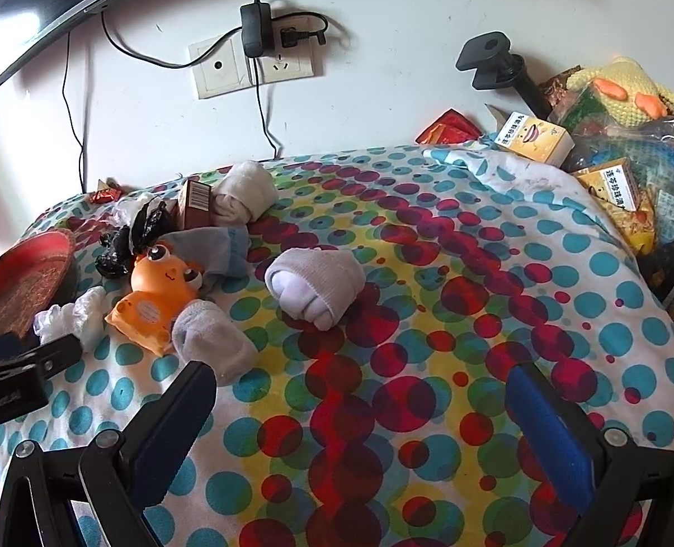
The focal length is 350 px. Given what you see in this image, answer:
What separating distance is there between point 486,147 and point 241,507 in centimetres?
43.4

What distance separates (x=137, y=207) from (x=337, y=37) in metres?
0.329

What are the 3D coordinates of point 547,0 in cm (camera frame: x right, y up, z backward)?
(29.2, 39.0, -30.2)

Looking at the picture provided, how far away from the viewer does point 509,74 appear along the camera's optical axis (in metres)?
0.333

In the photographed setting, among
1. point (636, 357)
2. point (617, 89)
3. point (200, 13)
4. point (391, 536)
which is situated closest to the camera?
point (391, 536)

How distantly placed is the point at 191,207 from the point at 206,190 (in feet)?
0.102

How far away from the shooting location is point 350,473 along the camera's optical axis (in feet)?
0.478

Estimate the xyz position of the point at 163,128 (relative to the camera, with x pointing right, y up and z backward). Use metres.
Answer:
(-0.270, 0.220, -0.449)

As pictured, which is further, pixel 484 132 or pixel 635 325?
pixel 484 132

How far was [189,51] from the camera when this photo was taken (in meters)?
0.374

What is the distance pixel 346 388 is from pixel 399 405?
0.032 meters

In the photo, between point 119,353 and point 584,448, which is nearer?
point 584,448

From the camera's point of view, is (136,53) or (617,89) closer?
(617,89)

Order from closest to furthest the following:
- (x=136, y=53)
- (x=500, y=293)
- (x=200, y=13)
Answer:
(x=500, y=293)
(x=200, y=13)
(x=136, y=53)

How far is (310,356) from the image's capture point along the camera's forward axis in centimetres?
20.6

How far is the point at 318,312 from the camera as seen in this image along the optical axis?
0.203 m

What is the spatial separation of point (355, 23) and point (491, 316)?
39.2 cm

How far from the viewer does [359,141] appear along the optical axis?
468 millimetres

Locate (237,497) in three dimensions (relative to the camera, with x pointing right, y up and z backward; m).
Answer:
(-0.051, -0.111, -0.140)

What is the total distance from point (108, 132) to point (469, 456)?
62.6 centimetres

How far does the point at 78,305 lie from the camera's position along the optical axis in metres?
0.219

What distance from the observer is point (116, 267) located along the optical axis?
0.287 meters

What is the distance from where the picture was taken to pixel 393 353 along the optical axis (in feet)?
0.647
